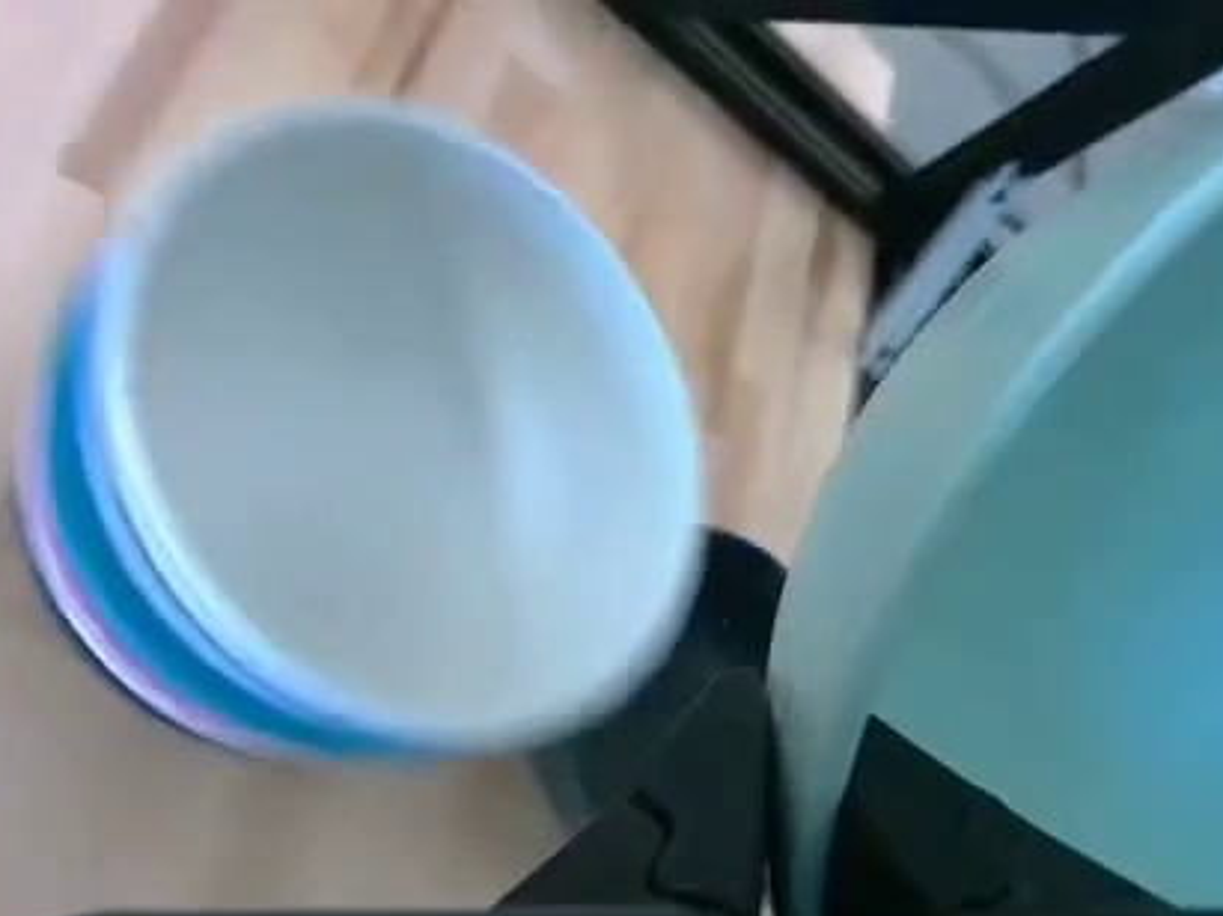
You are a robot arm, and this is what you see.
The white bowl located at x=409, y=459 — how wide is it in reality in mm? 154mm
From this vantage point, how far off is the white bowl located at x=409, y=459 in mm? It's 273mm away.
